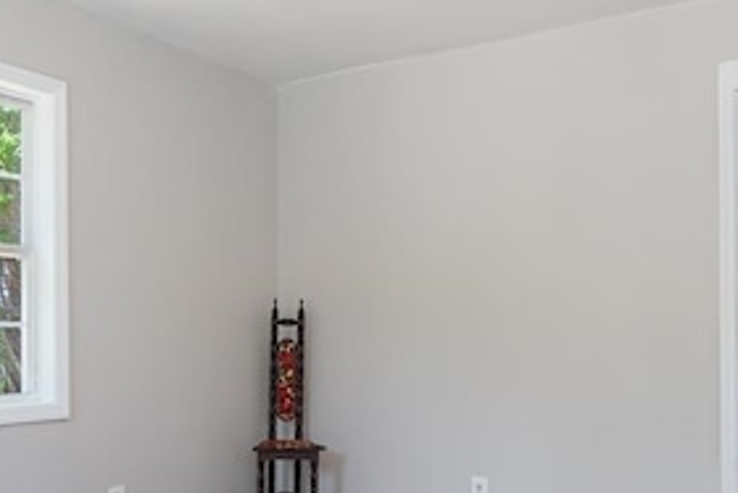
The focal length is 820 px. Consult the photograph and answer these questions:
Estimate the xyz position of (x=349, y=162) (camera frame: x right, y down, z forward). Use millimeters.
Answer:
(-109, -445, 4478)

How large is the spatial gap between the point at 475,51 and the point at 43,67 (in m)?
2.01

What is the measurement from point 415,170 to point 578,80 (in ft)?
3.02

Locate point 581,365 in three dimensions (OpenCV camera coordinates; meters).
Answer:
(0.97, 0.55, 3.71)

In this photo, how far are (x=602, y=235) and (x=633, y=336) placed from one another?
1.55 feet

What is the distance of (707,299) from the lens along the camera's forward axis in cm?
343

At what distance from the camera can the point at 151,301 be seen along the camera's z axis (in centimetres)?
385

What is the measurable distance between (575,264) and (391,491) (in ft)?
4.97

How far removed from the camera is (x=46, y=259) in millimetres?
3428

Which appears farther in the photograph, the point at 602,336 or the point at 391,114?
the point at 391,114

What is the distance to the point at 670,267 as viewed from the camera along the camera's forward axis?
353cm

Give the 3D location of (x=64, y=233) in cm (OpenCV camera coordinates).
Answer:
(-128, -5, 345)

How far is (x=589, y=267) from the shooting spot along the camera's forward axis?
12.2 ft

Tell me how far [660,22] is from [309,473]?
2.85 metres

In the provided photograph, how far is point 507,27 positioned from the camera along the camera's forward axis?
12.8 feet

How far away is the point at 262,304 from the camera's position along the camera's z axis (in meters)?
4.55

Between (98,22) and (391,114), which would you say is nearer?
(98,22)

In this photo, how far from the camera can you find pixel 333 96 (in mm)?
4565

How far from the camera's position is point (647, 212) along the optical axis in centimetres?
361

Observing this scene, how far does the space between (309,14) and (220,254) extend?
4.28 feet
